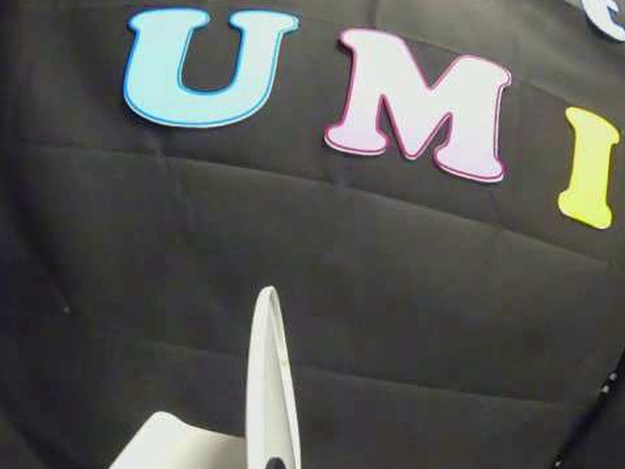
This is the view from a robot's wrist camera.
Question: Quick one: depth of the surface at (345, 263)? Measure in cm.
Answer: The depth is 75.2 centimeters.

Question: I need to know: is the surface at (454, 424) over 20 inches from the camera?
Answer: Yes

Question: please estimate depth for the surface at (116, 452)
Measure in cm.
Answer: I'd say 70.8 centimeters.

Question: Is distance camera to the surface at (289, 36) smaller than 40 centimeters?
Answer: No

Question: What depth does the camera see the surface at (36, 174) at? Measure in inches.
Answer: About 26.8 inches from the camera.

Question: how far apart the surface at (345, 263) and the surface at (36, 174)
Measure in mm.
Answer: Best guess: 605 millimeters.

